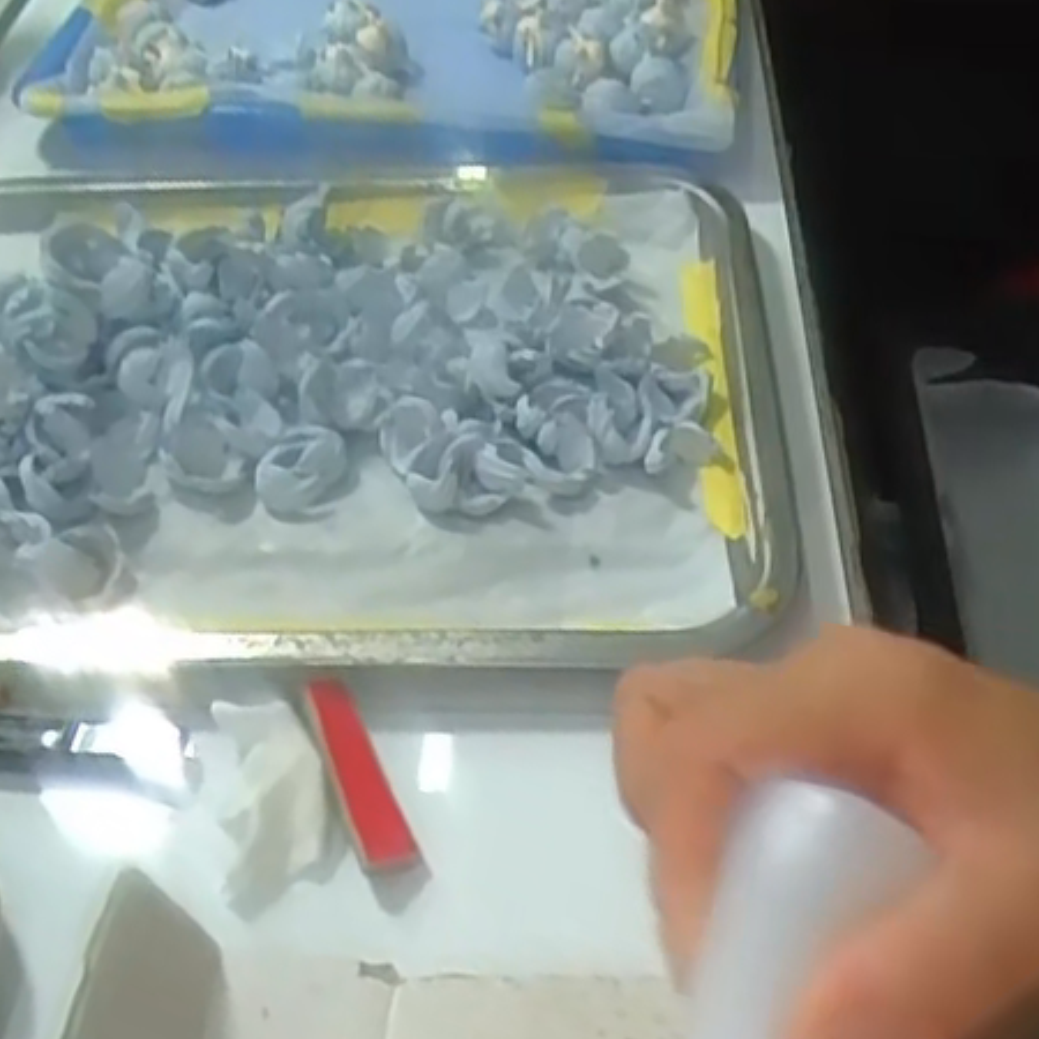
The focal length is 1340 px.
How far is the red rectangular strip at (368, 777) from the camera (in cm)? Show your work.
Endpoints: (313, 679), (397, 870)
True span ≈ 5.8 cm
Span in the image = √((397 − 313)² + (870 − 679)²) = 209 px
Depth = focal length × true span / span in the image = 1340 × 5.8 / 209 = 37.2 cm
